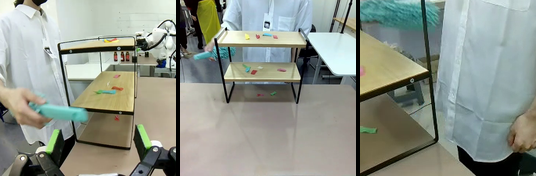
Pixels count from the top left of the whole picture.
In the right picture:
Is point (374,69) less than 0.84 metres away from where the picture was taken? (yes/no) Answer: Yes.
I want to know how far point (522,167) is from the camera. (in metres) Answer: Roughly 1.232 metres.
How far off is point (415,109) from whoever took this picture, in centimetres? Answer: The depth is 238.3 centimetres.
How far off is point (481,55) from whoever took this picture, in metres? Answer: Roughly 0.612 metres.
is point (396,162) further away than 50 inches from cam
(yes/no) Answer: No.
